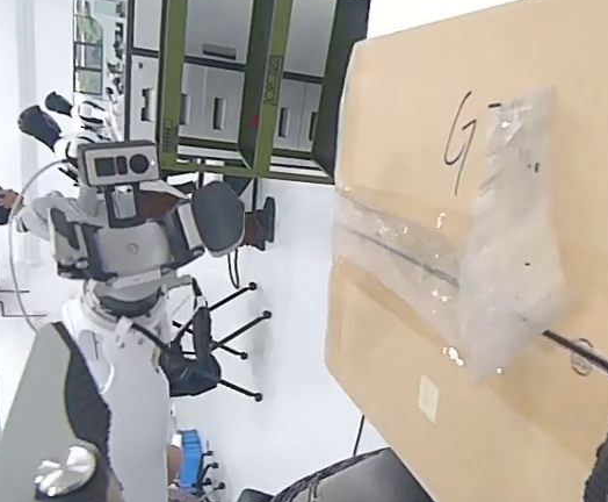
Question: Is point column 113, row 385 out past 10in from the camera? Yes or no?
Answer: Yes.

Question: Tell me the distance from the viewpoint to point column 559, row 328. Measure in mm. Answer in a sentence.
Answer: The camera sees point column 559, row 328 at a depth of 188mm.

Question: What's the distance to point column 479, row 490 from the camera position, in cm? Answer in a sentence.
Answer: Point column 479, row 490 is at a depth of 23.3cm.

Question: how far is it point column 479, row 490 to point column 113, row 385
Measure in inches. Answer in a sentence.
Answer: A string stretched from point column 479, row 490 to point column 113, row 385 would measure 16.2in.

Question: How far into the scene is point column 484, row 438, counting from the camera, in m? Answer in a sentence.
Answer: Point column 484, row 438 sits 0.230m from the camera.

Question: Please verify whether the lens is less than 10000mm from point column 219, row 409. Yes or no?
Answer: Yes.

